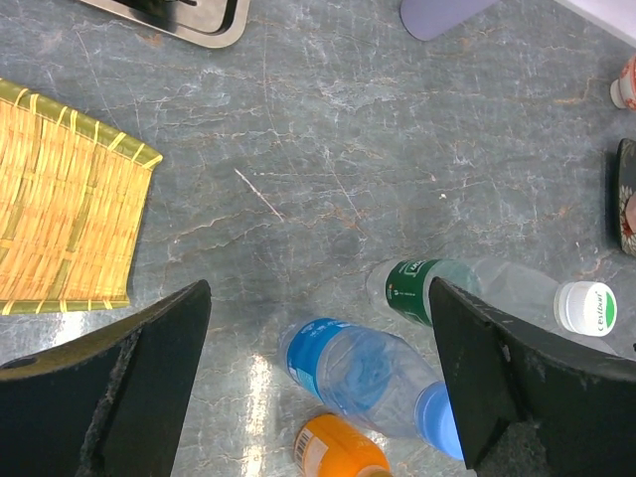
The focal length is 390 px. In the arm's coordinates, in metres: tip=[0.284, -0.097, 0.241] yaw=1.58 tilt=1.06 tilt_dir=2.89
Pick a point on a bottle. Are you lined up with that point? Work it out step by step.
Bottle: pixel (363, 372)
Spot straight below the gripper: (216, 287)
Error right in the image: about 0.066 m
Error up in the image: about -0.053 m
Image right, in the arm's axes = (cos(yaw), sin(yaw)) = (cos(1.58), sin(1.58)) = (-0.009, 1.000)
Image up, in the arm's axes = (-sin(yaw), cos(yaw)) = (-1.000, -0.009)
Move = error right * image right + error up * image up = 0.066 * (-0.009, 1.000) + (-0.053) * (-1.000, -0.009) = (0.052, 0.066) m
Target = tip + move = (0.284, -0.097) + (0.052, 0.066) = (0.336, -0.031) m
Distance to move = sqrt(0.052^2 + 0.066^2) = 0.084 m
Lined up (within 0.02 m)? 0.084 >= 0.02, so no
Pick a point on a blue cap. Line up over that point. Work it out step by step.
Blue cap: pixel (433, 411)
Spot straight below the gripper: (216, 287)
Error right in the image: about 0.068 m
Error up in the image: about -0.060 m
Image right, in the arm's axes = (cos(yaw), sin(yaw)) = (cos(1.58), sin(1.58)) = (-0.009, 1.000)
Image up, in the arm's axes = (-sin(yaw), cos(yaw)) = (-1.000, -0.009)
Move = error right * image right + error up * image up = 0.068 * (-0.009, 1.000) + (-0.060) * (-1.000, -0.009) = (0.059, 0.069) m
Target = tip + move = (0.284, -0.097) + (0.059, 0.069) = (0.343, -0.028) m
Distance to move = sqrt(0.059^2 + 0.069^2) = 0.091 m
Lined up before the move (within 0.02 m)? 0.091 >= 0.02, so no
